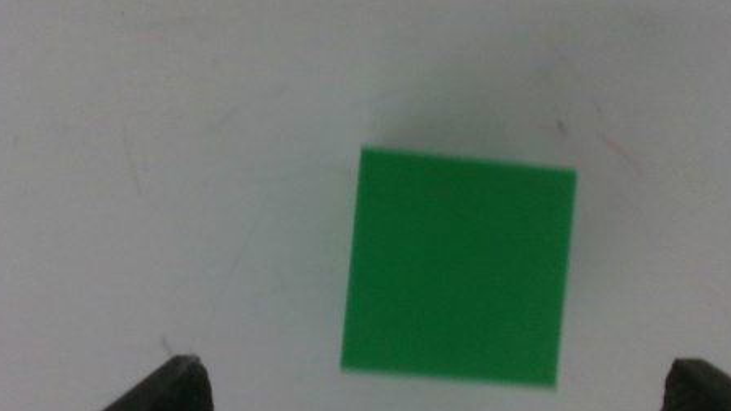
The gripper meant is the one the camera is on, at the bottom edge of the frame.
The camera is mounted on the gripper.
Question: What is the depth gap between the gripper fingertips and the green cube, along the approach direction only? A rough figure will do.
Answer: 0.05 m

